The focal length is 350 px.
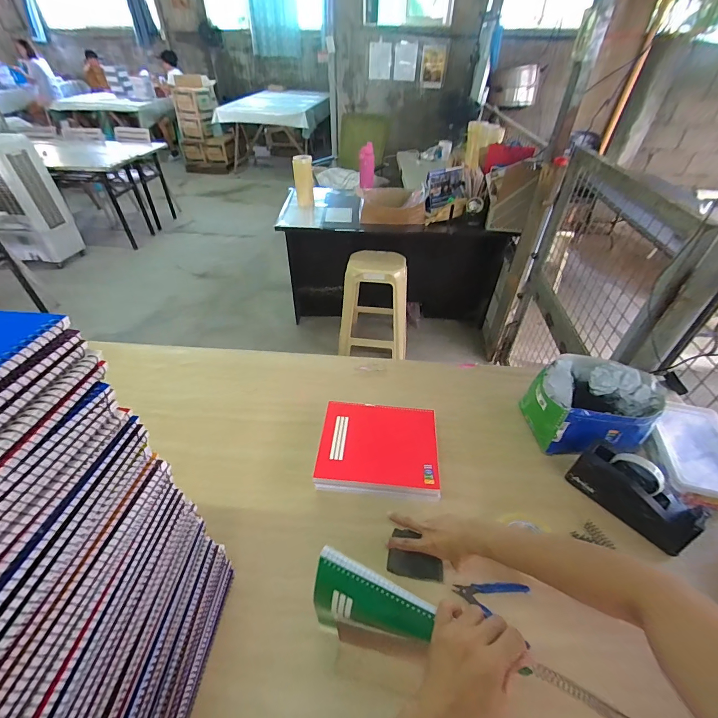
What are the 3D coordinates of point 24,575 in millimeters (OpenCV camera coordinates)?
(-226, 146, 236)

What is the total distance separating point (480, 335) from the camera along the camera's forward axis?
9.278 ft

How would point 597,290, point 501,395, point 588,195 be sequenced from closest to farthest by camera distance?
1. point 501,395
2. point 597,290
3. point 588,195

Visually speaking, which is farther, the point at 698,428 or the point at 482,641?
the point at 698,428

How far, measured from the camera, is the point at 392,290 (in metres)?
2.168

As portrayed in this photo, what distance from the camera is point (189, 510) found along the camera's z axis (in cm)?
44.9

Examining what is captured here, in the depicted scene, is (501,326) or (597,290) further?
(501,326)

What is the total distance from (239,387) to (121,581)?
624mm

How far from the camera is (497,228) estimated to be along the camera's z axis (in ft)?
6.960

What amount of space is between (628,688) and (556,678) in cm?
25.3

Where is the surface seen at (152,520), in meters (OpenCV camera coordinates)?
(-0.218, 0.171, 0.369)

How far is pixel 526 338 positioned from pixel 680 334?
4.150 feet

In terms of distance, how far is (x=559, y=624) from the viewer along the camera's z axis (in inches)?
22.10

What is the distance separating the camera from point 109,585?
0.314 meters

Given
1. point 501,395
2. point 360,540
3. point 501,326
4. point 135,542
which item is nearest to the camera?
point 135,542

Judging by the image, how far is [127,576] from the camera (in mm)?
336

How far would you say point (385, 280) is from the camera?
2.151m

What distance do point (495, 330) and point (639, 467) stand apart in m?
1.944

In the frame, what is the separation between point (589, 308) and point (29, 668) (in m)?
1.732

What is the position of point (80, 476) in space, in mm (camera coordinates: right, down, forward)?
(-220, 93, 276)

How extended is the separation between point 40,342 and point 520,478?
0.848 m

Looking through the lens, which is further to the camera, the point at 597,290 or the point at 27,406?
the point at 597,290

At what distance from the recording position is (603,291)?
4.395 feet
